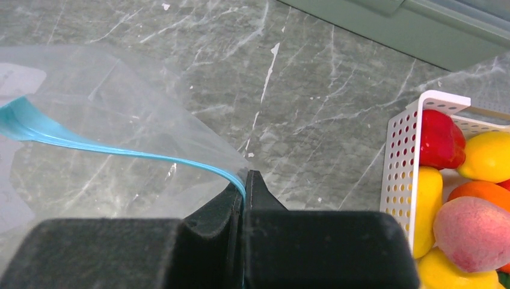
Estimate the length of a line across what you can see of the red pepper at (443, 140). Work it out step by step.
True size ≈ 6.8 cm
Opposite edges: (441, 169), (445, 114)
Size in pixels = √((445 - 441)² + (169 - 114)²) = 55 px
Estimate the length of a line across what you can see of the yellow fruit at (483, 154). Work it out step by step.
True size ≈ 6.3 cm
Opposite edges: (483, 133), (483, 180)
Size in pixels = 180 - 133 = 47 px
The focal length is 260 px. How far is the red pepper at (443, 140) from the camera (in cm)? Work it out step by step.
Depth = focal length × true size / size in pixels = 260 × 6.8 / 55 = 32.1 cm
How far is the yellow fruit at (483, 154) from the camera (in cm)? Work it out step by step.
Depth = focal length × true size / size in pixels = 260 × 6.3 / 47 = 34.9 cm
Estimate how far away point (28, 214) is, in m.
0.32
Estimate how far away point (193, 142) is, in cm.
35.3
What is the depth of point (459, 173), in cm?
35.4
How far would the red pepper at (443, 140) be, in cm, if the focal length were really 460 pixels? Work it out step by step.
Depth = focal length × true size / size in pixels = 460 × 6.8 / 55 = 56.9 cm
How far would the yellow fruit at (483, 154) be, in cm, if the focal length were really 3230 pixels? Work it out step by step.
Depth = focal length × true size / size in pixels = 3230 × 6.3 / 47 = 433.0 cm
